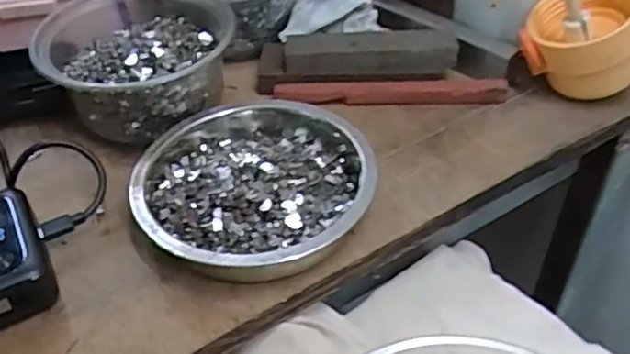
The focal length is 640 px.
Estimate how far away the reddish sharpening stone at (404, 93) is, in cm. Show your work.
Edges: (273, 90), (509, 90)
Real size ≈ 14.9 cm
Size in pixels = 509 - 273 = 236 px
Depth = focal length · real size / size in pixels = 640 · 14.9 / 236 = 40.4 cm
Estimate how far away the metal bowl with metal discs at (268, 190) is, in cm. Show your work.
Edges: (127, 190), (376, 190)
Real size ≈ 13.1 cm
Size in pixels = 376 - 127 = 249 px
Depth = focal length · real size / size in pixels = 640 · 13.1 / 249 = 33.7 cm
